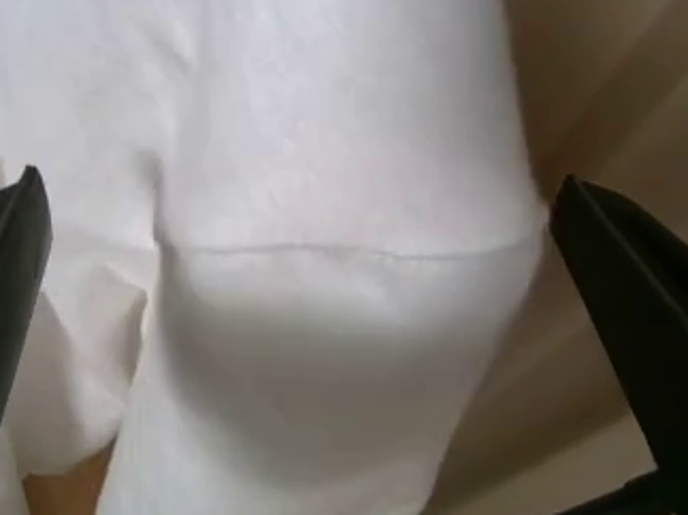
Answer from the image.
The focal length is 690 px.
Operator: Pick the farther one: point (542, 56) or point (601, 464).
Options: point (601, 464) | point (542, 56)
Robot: point (601, 464)
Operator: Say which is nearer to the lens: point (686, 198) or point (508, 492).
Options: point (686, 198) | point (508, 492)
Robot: point (686, 198)
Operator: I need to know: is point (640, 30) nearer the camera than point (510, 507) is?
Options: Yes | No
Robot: Yes
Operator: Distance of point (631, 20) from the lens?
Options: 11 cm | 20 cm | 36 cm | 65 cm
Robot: 65 cm
